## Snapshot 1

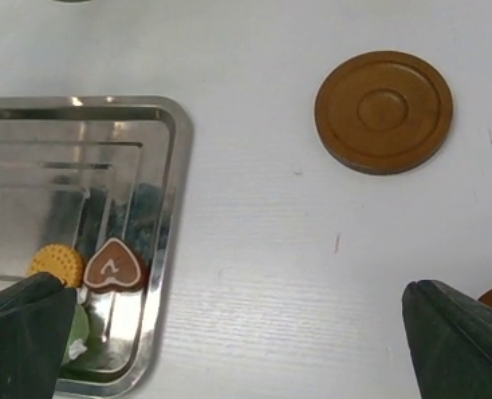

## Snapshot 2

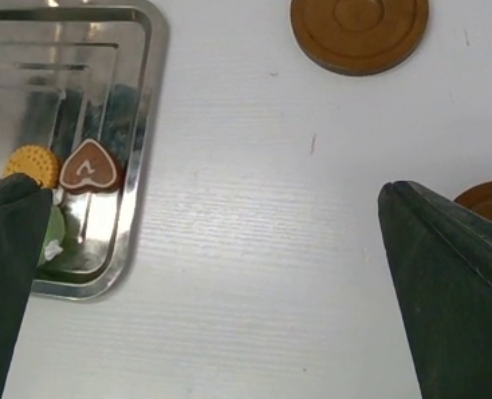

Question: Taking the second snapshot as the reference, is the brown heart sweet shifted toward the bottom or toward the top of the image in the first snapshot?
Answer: toward the bottom

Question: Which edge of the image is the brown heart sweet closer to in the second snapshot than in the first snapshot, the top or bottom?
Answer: top

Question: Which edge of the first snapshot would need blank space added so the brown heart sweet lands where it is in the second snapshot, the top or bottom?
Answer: bottom

